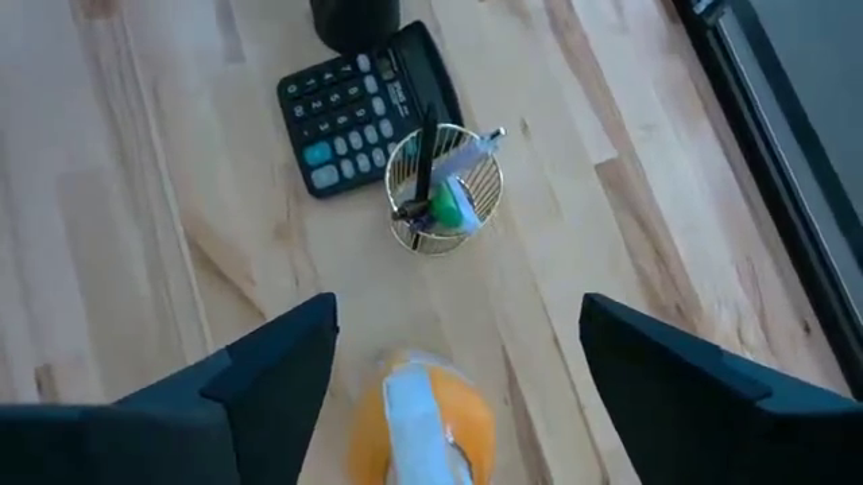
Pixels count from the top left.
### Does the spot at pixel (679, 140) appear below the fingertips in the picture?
no

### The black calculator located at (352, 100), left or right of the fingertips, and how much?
left: 7.8 cm

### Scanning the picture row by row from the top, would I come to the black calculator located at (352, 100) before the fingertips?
yes

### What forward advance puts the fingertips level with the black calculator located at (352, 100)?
~30.6 cm

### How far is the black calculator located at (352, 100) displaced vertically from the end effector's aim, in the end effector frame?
up: 3.8 cm

